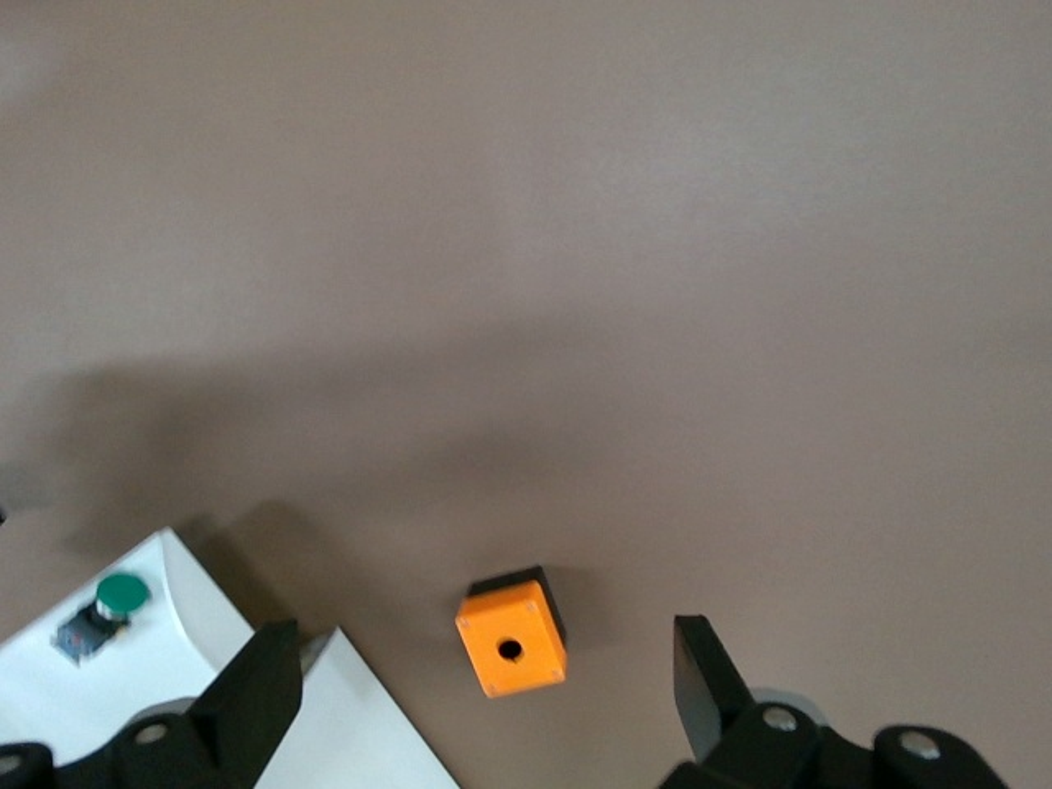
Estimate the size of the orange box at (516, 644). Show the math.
Actual size ≈ 9.7 cm
Endpoints: (494, 579), (531, 688)
Apparent size = sqrt((531 - 494)^2 + (688 - 579)^2) = 115 px
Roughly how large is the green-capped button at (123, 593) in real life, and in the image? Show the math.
Actual size ≈ 3.6 cm
Endpoints: (123, 574), (123, 617)
Apparent size = 617 - 574 = 43 px
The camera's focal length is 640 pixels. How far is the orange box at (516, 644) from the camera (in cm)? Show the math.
Depth = focal length * actual size / apparent size = 640 * 9.7 / 115 = 54.0 cm
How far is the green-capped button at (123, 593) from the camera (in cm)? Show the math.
Depth = focal length * actual size / apparent size = 640 * 3.6 / 43 = 53.6 cm
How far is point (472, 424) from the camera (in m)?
0.560
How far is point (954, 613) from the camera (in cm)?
55.0
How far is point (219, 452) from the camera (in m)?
0.594
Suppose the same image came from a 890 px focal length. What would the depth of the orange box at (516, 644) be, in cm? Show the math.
Depth = focal length * actual size / apparent size = 890 * 9.7 / 115 = 75.1 cm
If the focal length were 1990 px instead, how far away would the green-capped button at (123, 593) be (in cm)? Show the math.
Depth = focal length * actual size / apparent size = 1990 * 3.6 / 43 = 166.6 cm
